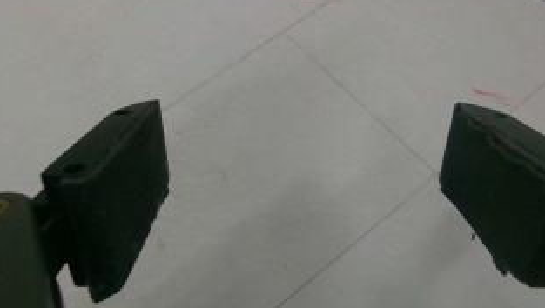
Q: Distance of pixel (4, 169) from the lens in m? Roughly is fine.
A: Around 0.15 meters
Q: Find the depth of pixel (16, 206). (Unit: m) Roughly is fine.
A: Around 0.07 meters
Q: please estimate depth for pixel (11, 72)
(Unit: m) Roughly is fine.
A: Around 0.18 meters
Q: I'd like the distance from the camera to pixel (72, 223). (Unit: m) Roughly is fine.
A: Around 0.07 meters
